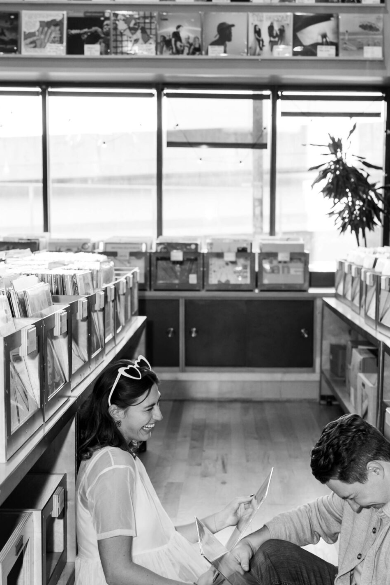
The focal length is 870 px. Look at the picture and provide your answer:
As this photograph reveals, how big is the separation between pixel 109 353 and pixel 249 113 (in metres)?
4.15

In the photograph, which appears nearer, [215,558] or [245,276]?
[215,558]

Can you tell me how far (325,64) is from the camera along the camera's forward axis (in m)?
7.03

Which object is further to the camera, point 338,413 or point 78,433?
point 338,413

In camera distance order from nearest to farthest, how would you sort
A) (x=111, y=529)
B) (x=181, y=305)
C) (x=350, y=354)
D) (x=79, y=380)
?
(x=111, y=529) < (x=79, y=380) < (x=350, y=354) < (x=181, y=305)

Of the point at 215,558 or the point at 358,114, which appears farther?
the point at 358,114

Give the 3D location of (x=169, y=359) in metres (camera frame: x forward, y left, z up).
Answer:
(6.74, 0.19, -0.52)

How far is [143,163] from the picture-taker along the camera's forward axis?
25.2 ft

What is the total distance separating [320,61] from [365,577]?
5504 millimetres

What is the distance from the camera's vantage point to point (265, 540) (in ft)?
8.35

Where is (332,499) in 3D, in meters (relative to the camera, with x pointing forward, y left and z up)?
(2.54, -0.41, -0.61)

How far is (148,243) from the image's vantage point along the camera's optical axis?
22.6 ft

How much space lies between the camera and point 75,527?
277 centimetres

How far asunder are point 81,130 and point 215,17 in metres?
1.53

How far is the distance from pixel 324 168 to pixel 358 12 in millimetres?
1236

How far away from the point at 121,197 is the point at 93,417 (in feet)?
17.3

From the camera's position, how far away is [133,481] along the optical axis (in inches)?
96.5

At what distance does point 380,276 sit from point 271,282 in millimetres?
2211

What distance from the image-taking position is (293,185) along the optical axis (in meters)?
7.61

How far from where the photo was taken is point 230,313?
21.8 feet

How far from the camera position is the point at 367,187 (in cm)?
675

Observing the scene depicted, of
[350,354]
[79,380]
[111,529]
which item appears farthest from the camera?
[350,354]

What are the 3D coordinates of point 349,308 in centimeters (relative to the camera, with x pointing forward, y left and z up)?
(568, -101, -10)
